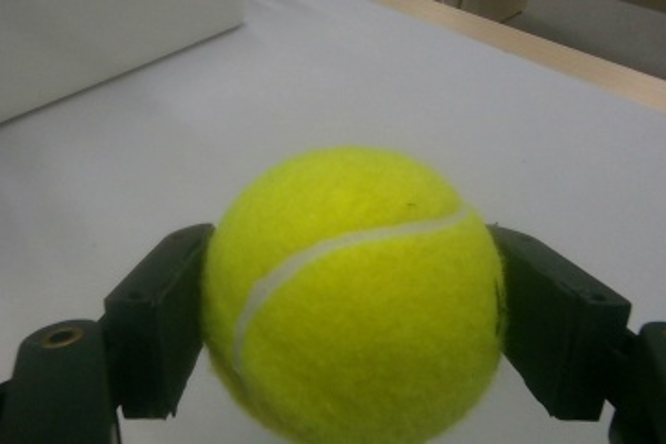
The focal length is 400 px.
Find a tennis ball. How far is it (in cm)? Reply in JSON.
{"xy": [352, 278], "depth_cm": 7.1}
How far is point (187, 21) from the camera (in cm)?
34.5
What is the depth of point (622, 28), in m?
1.841
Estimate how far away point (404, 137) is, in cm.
28.4
